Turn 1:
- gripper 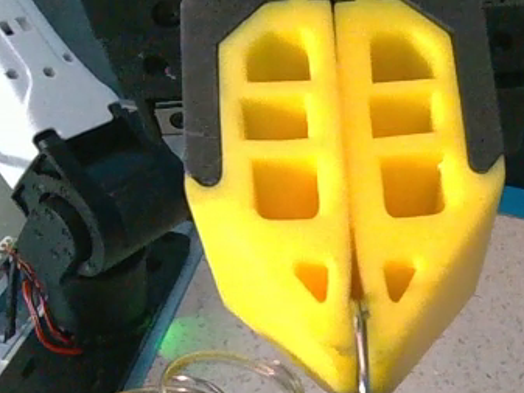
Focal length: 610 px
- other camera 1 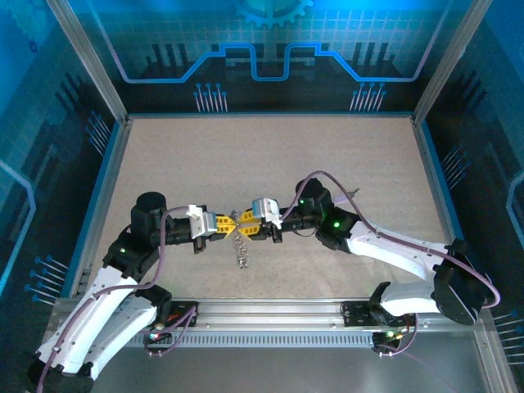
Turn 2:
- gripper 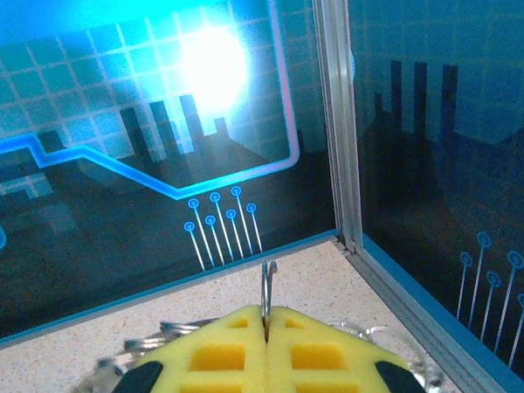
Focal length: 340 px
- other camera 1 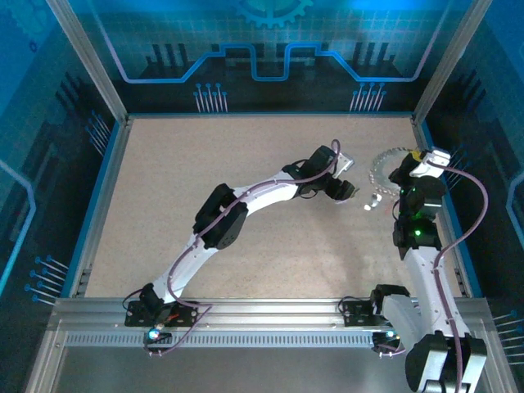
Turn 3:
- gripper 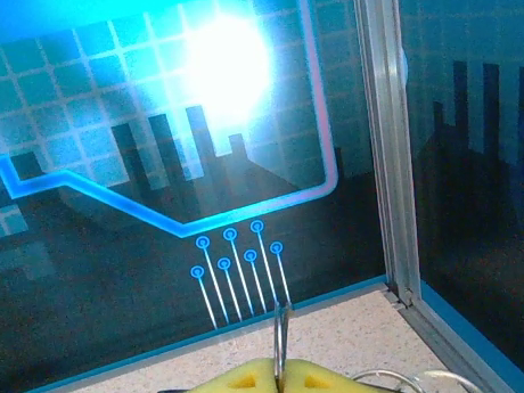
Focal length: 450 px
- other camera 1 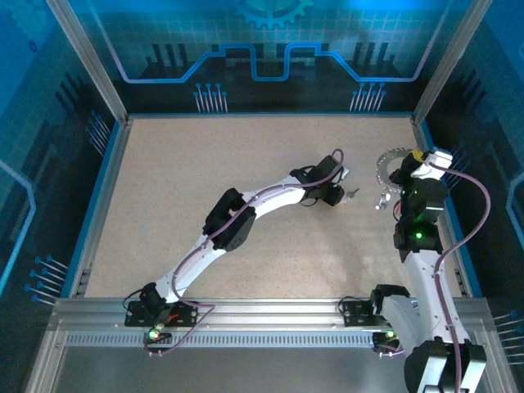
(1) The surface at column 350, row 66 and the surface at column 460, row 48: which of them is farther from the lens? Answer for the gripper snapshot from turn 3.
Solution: surface at column 350, row 66
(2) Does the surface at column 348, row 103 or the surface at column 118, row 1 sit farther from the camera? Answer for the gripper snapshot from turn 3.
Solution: surface at column 348, row 103
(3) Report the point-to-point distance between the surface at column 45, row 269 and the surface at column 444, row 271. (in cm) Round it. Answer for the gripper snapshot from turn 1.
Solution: 31
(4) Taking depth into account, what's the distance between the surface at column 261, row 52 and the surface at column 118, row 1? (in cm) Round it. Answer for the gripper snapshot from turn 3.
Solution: 16
